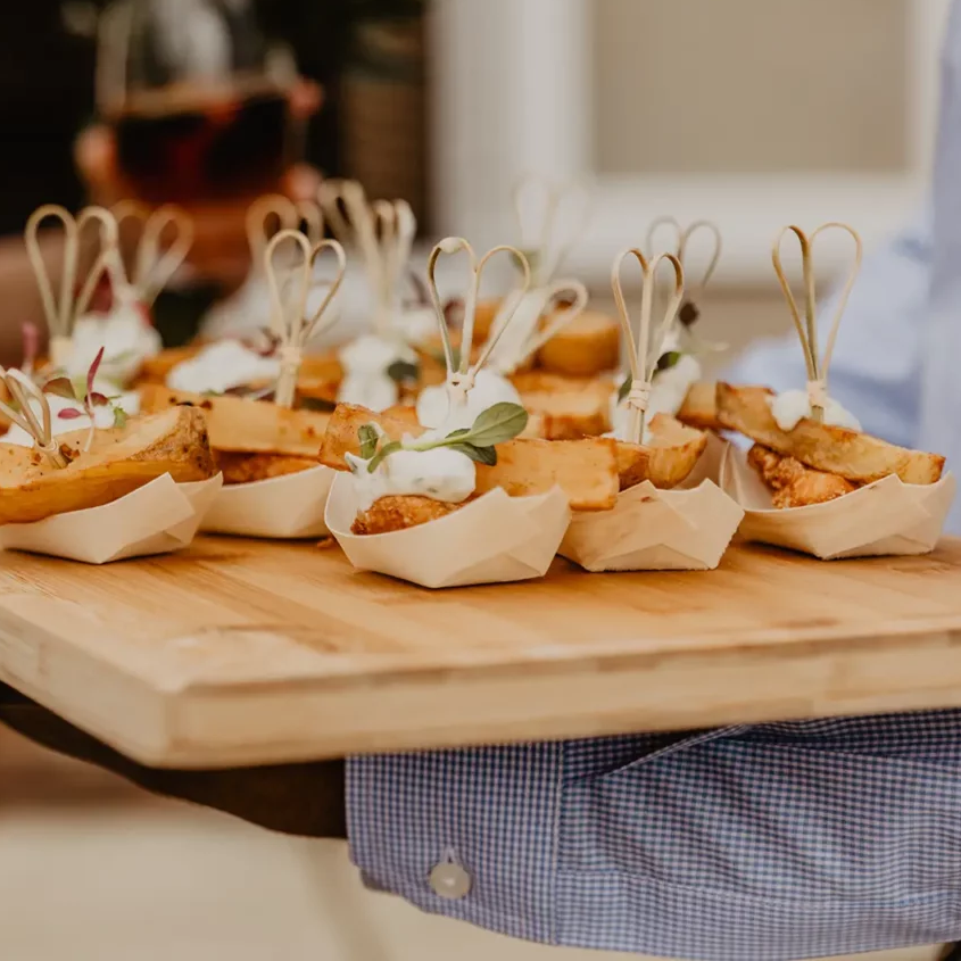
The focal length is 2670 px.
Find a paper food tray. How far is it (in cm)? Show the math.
Position in the image: (457, 539)
Edges: (337, 543), (564, 533)
Apparent size = sqrt((564 - 337)**2 + (543 - 533)**2) = 227 px
Actual size ~ 6.1 cm
Depth = focal length * actual size / apparent size = 2670 * 6.1 / 227 = 71.7 cm
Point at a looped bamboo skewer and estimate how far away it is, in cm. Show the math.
Position in the image: (809, 307)
Edges: (815, 226), (818, 422)
Apparent size = sqrt((818 - 815)**2 + (422 - 226)**2) = 196 px
Actual size ~ 5.6 cm
Depth = focal length * actual size / apparent size = 2670 * 5.6 / 196 = 76.3 cm
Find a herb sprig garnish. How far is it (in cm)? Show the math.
Position in the image: (457, 439)
Edges: (359, 452), (528, 423)
Apparent size = sqrt((528 - 359)**2 + (452 - 423)**2) = 171 px
Actual size ~ 4.6 cm
Depth = focal length * actual size / apparent size = 2670 * 4.6 / 171 = 71.8 cm
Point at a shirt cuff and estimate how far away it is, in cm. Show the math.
Position in the image: (463, 833)
Edges: (347, 794), (554, 863)
Apparent size = sqrt((554 - 347)**2 + (863 - 794)**2) = 218 px
Actual size ~ 6.0 cm
Depth = focal length * actual size / apparent size = 2670 * 6.0 / 218 = 73.5 cm
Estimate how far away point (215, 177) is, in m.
1.09
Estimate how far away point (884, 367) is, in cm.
91.7
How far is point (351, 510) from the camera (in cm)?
75.4
